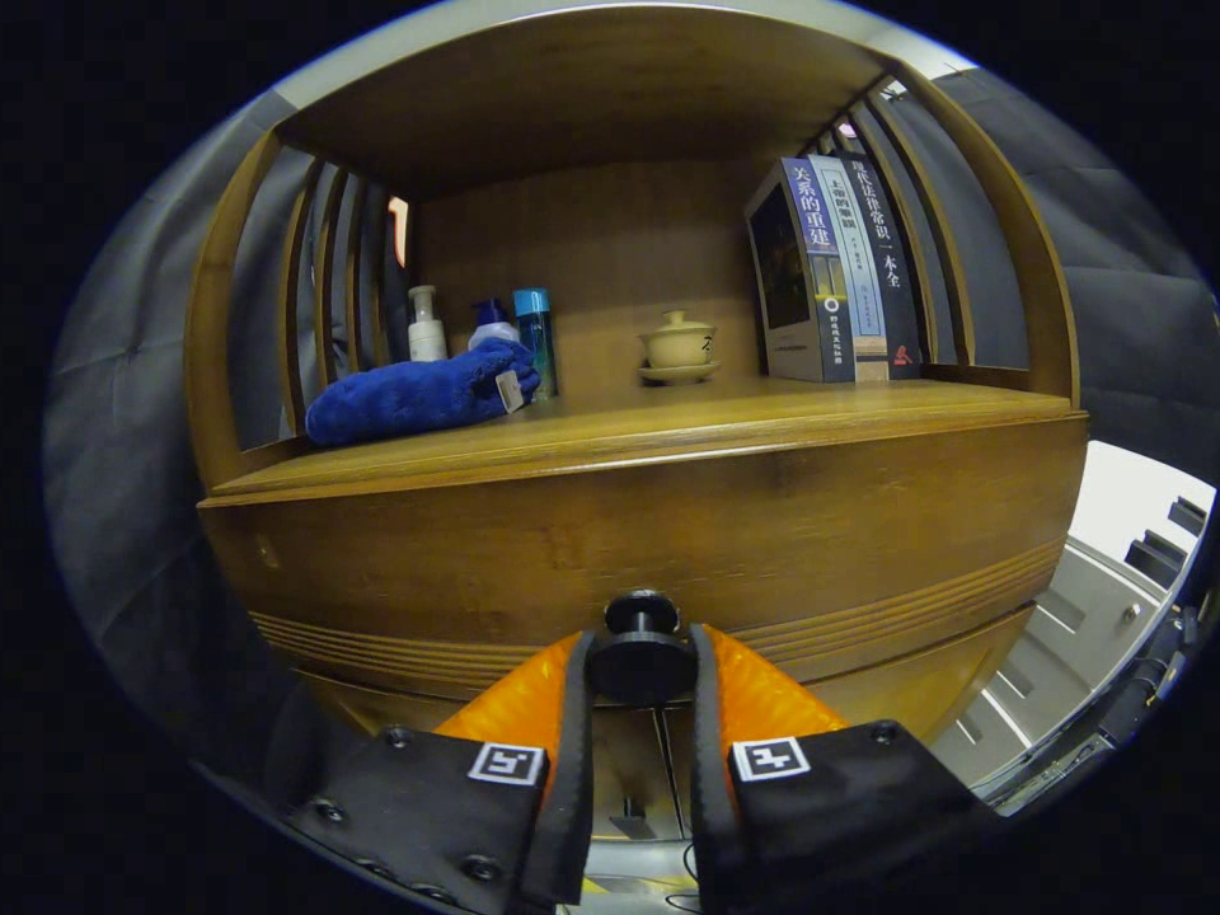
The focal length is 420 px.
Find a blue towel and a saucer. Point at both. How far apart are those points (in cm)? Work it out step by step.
Blue towel: at (404, 398), depth ~ 26.2 cm
Saucer: at (686, 372), depth ~ 42.7 cm
Gap across the image ~ 22.6 cm
Depth gap = 42.7 - 26.2 = 16.5 cm
Total distance = sqrt(gap across the image**2 + depth gap**2) = sqrt(22.6**2 + 16.5**2) = 28.0 cm
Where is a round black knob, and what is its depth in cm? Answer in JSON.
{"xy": [641, 665], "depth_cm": 11.6}
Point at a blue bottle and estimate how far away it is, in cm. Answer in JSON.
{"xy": [534, 322], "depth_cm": 43.9}
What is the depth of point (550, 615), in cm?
15.2
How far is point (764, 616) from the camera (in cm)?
15.3
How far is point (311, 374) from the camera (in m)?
0.280
